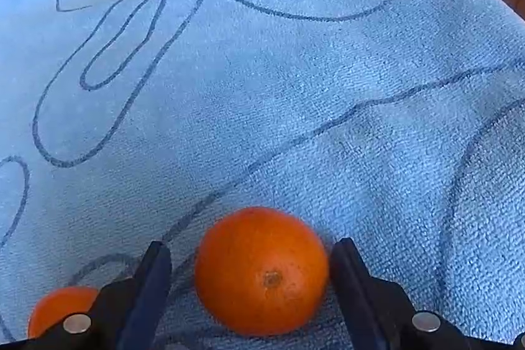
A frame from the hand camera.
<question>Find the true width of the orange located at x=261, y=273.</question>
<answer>3.9 centimeters</answer>
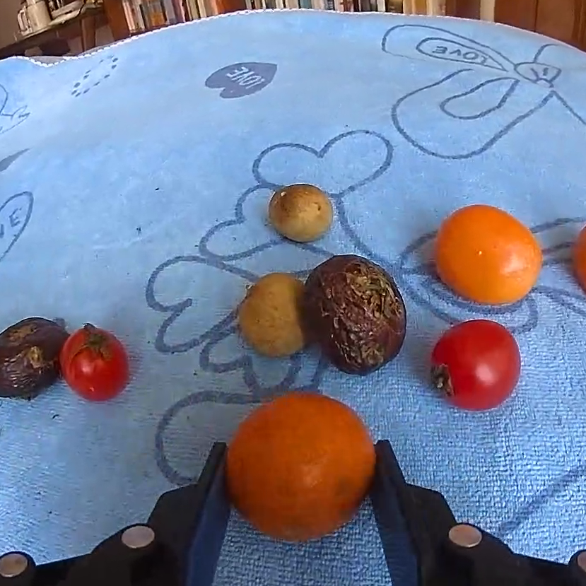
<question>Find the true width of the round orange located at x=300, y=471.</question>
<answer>3.7 centimeters</answer>
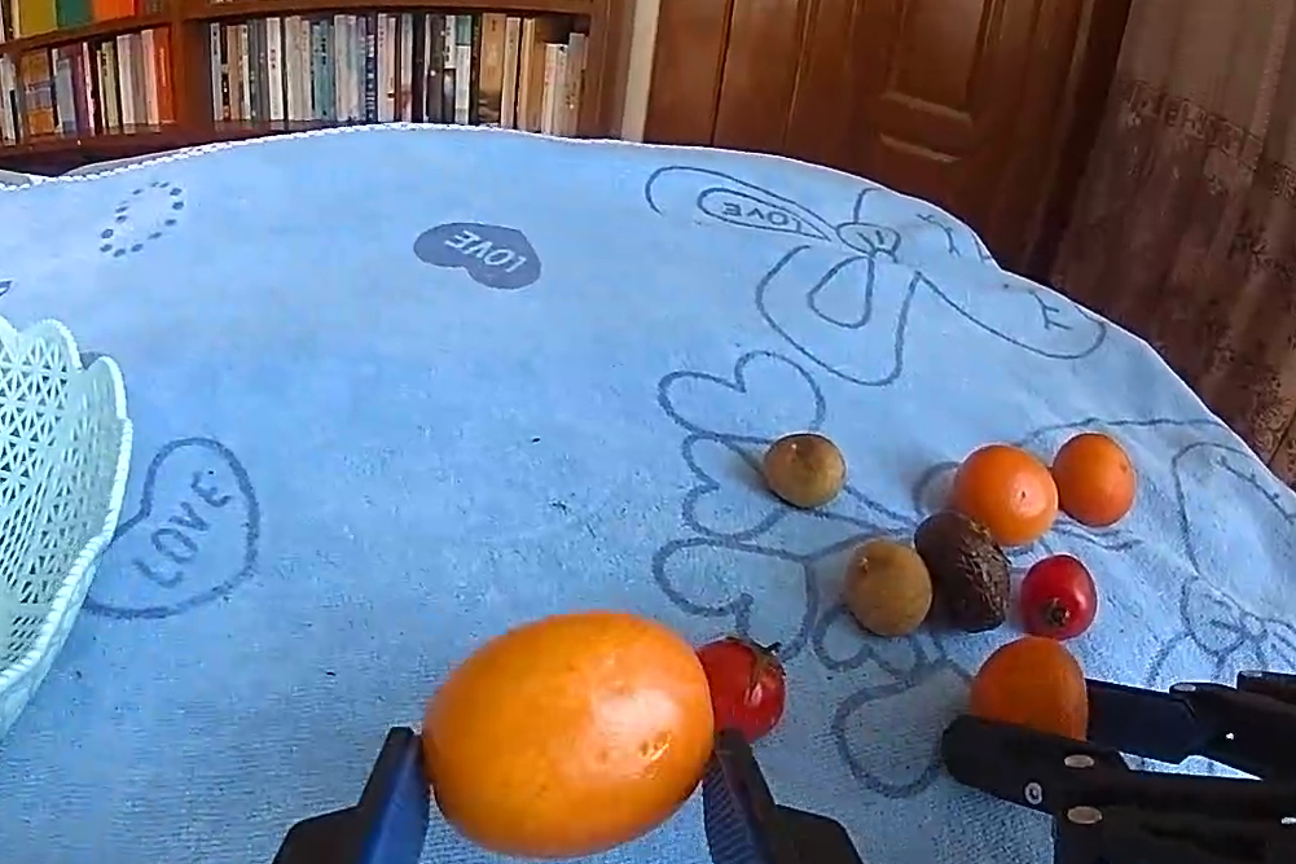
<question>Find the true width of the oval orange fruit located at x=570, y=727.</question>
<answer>4.2 centimeters</answer>
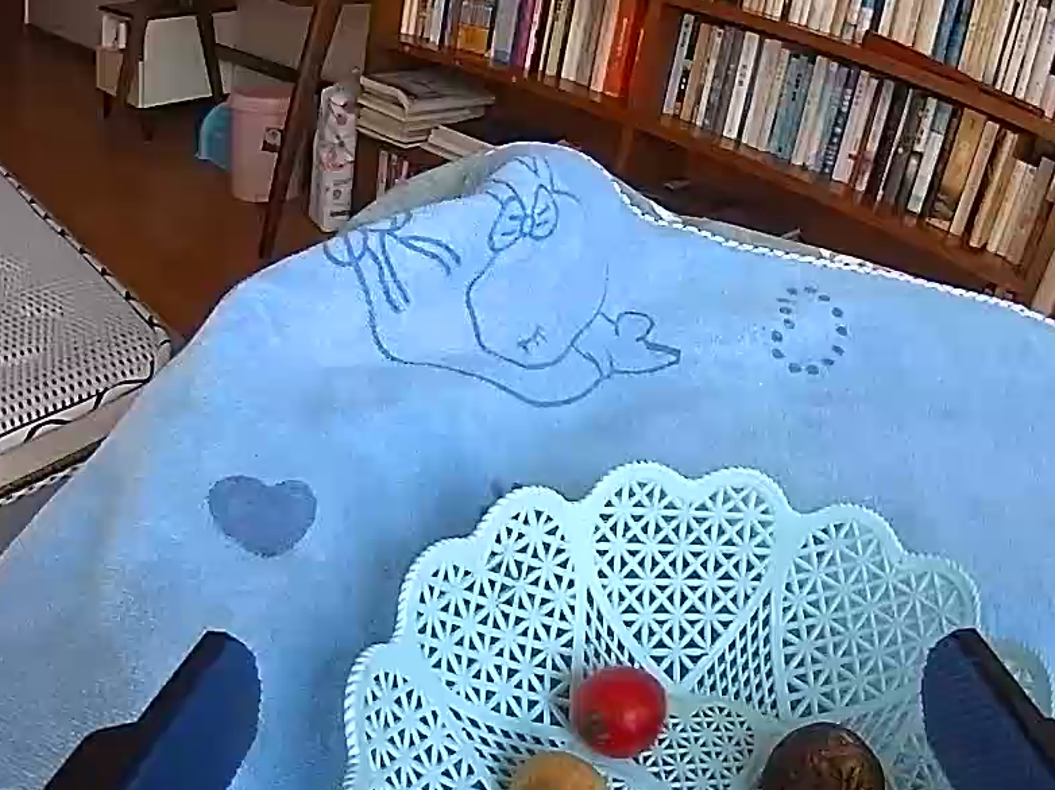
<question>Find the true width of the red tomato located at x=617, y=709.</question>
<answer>3.0 centimeters</answer>
